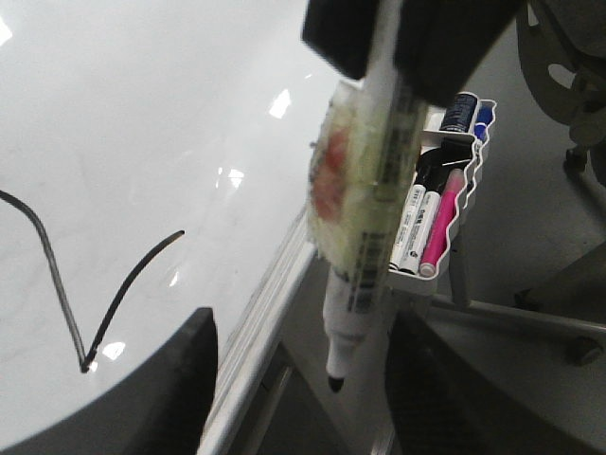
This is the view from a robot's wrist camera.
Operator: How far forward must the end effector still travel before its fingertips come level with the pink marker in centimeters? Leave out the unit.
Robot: 32.6
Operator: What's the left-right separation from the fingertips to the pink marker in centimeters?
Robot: right by 14.5
